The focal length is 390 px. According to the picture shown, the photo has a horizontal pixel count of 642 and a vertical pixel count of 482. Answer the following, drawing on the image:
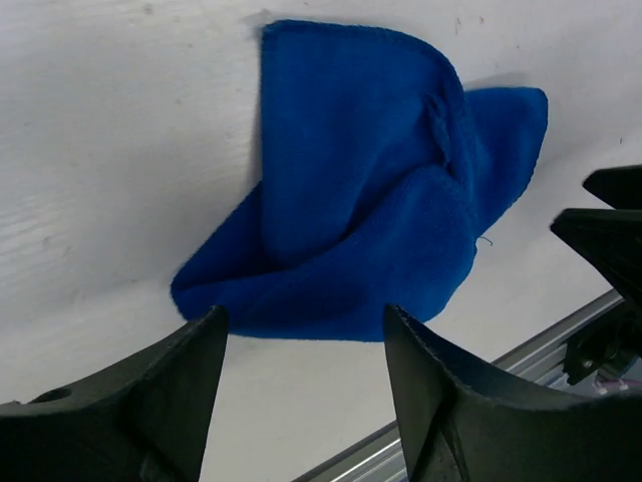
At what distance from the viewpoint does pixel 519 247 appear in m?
0.285

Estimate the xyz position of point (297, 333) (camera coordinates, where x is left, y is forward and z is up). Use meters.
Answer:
(0.013, 0.172, -0.039)

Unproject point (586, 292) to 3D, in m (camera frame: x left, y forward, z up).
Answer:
(-0.243, 0.364, -0.045)

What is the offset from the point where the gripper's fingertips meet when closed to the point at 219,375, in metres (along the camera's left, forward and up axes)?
(0.029, -0.015, -0.020)

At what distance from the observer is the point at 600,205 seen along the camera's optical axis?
309mm

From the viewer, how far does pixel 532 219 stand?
0.278m

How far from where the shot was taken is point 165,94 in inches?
5.76

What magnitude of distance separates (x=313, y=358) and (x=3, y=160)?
17.9cm

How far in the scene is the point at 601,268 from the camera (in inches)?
7.54

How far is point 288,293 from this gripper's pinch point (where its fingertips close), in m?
0.021

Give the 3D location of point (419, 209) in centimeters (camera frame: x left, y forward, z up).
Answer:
(-4.3, 18.3, 1.6)

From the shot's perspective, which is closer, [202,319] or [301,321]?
[202,319]

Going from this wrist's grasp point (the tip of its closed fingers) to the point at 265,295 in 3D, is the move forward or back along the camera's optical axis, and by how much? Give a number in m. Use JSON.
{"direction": "forward", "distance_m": 0.020}

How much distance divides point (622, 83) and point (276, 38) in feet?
0.802

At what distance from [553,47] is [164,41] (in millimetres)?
208

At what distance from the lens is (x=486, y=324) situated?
310 mm

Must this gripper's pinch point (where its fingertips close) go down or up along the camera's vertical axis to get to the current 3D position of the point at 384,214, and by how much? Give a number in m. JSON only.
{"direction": "up", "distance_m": 0.038}

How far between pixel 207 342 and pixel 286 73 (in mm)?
110

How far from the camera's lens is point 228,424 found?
0.232m

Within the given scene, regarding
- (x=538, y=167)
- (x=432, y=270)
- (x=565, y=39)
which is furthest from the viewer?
(x=538, y=167)

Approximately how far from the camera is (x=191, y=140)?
157mm

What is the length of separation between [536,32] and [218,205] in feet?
0.633

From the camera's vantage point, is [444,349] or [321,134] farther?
[321,134]

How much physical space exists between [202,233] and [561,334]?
35.6 cm

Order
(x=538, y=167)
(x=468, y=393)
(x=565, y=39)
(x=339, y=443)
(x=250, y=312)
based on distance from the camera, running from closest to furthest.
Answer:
(x=468, y=393) → (x=250, y=312) → (x=565, y=39) → (x=538, y=167) → (x=339, y=443)

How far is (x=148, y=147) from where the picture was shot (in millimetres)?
151
